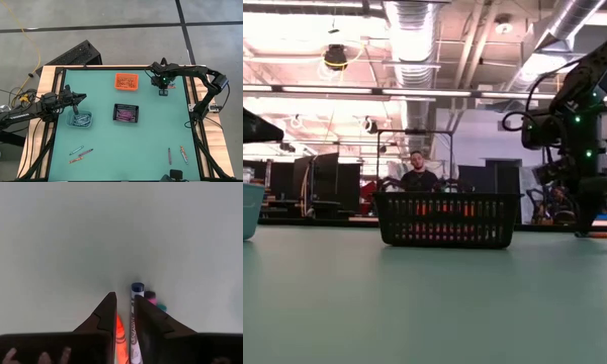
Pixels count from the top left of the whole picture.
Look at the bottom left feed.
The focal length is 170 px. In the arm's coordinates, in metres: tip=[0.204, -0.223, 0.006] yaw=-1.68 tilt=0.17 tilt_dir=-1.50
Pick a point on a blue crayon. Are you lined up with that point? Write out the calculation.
Blue crayon: pixel (137, 288)
Spot straight below the gripper: (121, 291)
Offset right in the picture ≈ 0.008 m
Offset up in the picture ≈ 0.006 m
Picture right, in the arm's axes = (cos(yaw), sin(yaw)) = (cos(-1.68), sin(-1.68)) = (-0.109, -0.994)
Picture up, in the arm's axes = (-sin(yaw), cos(yaw)) = (0.994, -0.109)
Move = offset right × picture right + offset up × picture up = 0.008 × (-0.109, -0.994) + 0.006 × (0.994, -0.109) = (0.005, -0.009) m
Goal = tip + move = (0.204, -0.223) + (0.005, -0.009) = (0.209, -0.232) m
Distance to move = √(0.005² + (-0.009)²) = 0.010 m
Lined up (within 0.02 m)? 0.010 < 0.02, so yes
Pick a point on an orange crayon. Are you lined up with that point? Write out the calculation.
Orange crayon: pixel (120, 336)
Spot straight below the gripper: (121, 291)
Offset right in the picture ≈ -0.002 m
Offset up in the picture ≈ -0.035 m
Picture right, in the arm's axes = (cos(yaw), sin(yaw)) = (cos(-1.68), sin(-1.68)) = (-0.109, -0.994)
Picture up, in the arm's axes = (-sin(yaw), cos(yaw)) = (0.994, -0.109)
Move = offset right × picture right + offset up × picture up = -0.002 × (-0.109, -0.994) + (-0.035) × (0.994, -0.109) = (-0.035, 0.006) m
Goal = tip + move = (0.204, -0.223) + (-0.035, 0.006) = (0.169, -0.217) m
Distance to move = √((-0.035)² + 0.006²) = 0.036 m
Lined up (within 0.02 m)? 0.036 ≥ 0.02, so no
